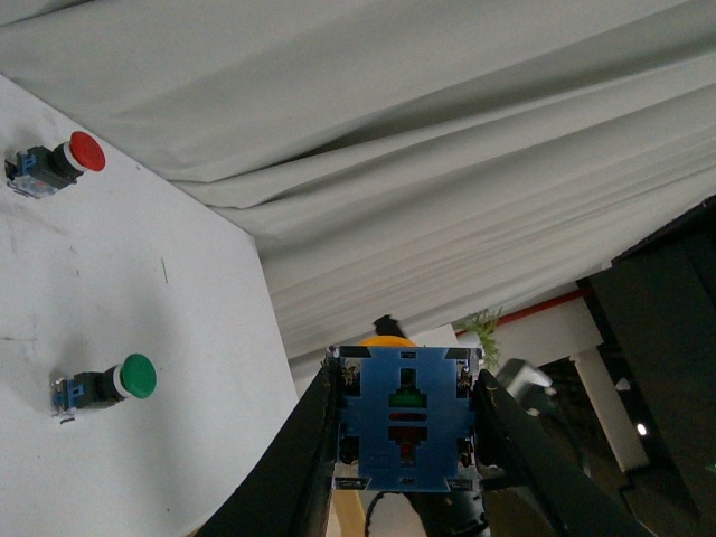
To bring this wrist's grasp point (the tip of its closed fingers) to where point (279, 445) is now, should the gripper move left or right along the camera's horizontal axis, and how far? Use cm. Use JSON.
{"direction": "left", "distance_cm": 2.2}

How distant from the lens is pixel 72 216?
1.532 feet

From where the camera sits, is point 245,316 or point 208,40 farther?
point 245,316

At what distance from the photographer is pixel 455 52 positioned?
0.55 meters

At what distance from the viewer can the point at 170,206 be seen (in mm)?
689

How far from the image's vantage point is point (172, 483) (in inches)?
18.68

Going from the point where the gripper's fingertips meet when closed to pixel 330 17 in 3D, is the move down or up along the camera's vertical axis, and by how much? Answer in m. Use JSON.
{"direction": "up", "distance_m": 0.289}

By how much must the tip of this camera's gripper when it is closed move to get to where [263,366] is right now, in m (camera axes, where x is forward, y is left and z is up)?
(0.731, 0.186, -0.149)

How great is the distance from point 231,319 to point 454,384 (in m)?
0.72

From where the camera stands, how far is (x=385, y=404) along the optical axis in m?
0.09

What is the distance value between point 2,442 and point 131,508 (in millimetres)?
140

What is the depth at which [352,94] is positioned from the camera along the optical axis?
22.88 inches

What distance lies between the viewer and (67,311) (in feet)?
1.37

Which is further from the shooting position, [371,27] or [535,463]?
[371,27]

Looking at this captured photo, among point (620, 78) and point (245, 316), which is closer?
point (620, 78)

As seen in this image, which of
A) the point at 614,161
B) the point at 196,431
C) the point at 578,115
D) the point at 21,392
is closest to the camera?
the point at 21,392

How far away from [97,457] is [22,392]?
90mm

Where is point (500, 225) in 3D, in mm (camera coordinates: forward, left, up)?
(1155, -369, 129)

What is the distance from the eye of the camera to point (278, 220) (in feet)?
2.92

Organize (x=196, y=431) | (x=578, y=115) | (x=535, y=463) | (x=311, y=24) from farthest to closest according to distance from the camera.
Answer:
(x=578, y=115), (x=196, y=431), (x=311, y=24), (x=535, y=463)

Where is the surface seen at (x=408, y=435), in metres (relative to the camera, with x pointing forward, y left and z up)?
(0.091, -0.010, -0.033)

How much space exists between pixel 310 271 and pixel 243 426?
0.45 m

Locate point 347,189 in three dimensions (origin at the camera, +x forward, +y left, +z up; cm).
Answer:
(80.9, 2.0, 15.5)

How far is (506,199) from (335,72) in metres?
0.55

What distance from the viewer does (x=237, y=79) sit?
0.51 metres

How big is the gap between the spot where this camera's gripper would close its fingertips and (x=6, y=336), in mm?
379

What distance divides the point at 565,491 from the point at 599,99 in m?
0.81
